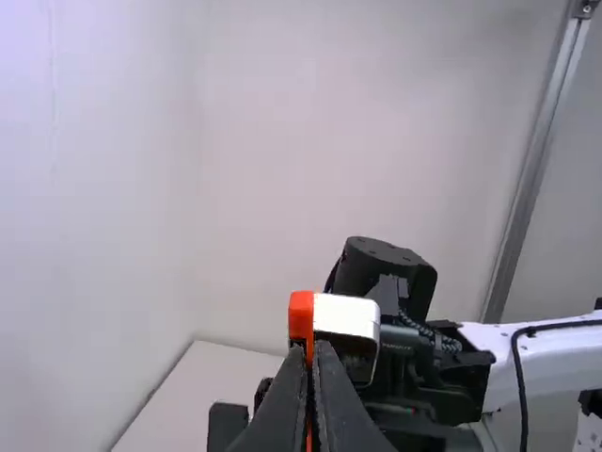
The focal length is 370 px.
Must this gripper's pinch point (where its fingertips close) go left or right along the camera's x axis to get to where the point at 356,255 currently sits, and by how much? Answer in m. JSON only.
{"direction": "right", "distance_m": 0.033}

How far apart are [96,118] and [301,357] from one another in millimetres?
626

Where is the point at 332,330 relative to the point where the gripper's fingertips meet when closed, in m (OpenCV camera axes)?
(0.010, 0.011, 0.073)

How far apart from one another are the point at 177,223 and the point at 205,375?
0.397 m

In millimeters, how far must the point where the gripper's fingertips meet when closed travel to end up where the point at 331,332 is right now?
75

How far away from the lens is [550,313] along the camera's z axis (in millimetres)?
929

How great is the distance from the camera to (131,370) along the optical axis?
0.769 metres

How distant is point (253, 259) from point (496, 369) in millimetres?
774

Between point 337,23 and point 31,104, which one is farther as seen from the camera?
point 337,23

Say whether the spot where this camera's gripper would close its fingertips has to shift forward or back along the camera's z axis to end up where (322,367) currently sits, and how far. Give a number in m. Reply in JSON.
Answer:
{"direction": "back", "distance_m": 0.018}

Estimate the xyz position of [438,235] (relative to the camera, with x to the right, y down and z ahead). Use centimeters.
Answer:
(32.7, 1.6, 92.5)

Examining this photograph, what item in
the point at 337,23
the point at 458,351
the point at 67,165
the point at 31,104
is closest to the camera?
the point at 458,351

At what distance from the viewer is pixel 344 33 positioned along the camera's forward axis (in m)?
0.830

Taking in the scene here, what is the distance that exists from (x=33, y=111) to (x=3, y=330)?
0.916 feet

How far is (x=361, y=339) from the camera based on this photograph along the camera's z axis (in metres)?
0.169

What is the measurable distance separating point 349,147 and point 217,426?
78.6 cm

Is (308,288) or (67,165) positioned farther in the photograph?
(308,288)

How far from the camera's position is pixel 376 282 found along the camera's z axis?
0.262 m

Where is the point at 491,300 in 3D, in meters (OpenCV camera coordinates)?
(0.459, 0.179, 0.919)

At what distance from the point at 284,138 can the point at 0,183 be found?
59.3 centimetres

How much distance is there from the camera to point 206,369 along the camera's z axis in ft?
3.165

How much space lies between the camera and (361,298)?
0.183m

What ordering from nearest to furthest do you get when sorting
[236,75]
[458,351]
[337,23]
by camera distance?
[458,351] < [337,23] < [236,75]

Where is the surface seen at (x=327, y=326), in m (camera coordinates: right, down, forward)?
(0.009, 0.045, 0.170)

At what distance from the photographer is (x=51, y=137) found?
19.38 inches

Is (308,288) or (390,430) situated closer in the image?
(390,430)

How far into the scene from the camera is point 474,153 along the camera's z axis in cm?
86.2
